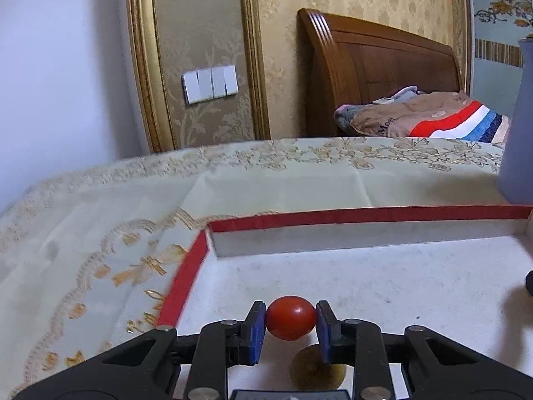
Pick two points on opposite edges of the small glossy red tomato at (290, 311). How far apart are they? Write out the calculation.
Physical size ≈ 2.3 cm
Edge pixels: (290, 295), (290, 340)
Size in pixels = 340 − 295 = 45 px
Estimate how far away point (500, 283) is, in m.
0.19
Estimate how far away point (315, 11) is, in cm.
88.4
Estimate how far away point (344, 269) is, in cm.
22.3
